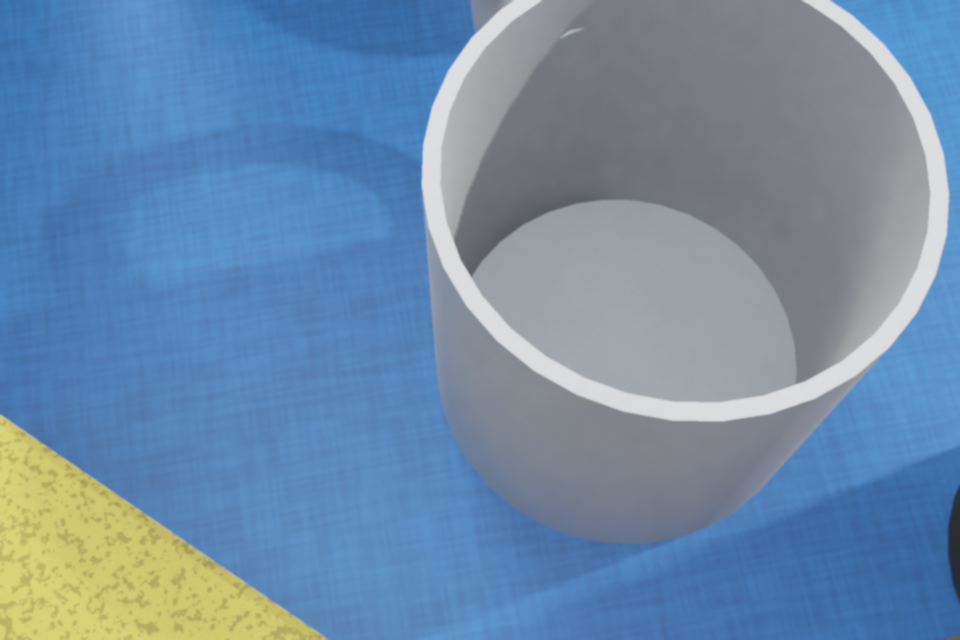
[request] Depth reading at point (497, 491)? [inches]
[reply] roughly 11.2 inches
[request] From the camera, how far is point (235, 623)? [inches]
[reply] roughly 9.3 inches
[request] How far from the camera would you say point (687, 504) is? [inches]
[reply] roughly 9.8 inches
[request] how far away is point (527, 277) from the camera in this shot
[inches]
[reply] roughly 11.8 inches
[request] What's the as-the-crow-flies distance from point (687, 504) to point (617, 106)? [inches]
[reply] roughly 3.4 inches
